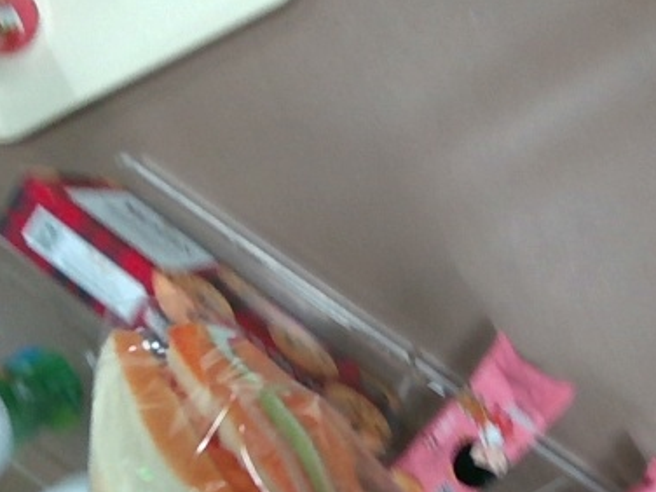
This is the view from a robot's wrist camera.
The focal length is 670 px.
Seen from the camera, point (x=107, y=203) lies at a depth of 16 in.
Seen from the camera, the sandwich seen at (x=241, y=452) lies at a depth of 5 in.
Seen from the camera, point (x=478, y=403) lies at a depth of 15 in.
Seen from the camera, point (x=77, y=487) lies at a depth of 12 in.
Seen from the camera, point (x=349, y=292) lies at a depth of 18 in.
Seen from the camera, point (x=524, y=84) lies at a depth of 17 in.
